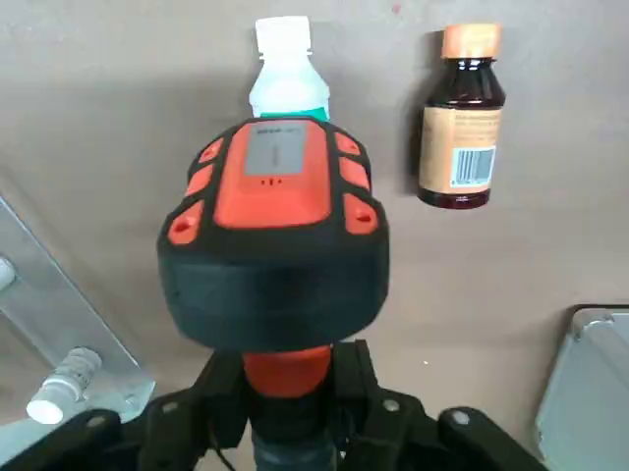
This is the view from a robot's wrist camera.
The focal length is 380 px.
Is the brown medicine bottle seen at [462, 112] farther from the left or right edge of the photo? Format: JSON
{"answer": "left"}
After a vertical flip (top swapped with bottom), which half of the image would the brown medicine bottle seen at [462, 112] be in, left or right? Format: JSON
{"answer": "right"}
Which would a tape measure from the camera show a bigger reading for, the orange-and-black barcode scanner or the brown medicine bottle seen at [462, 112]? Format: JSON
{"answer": "the brown medicine bottle"}
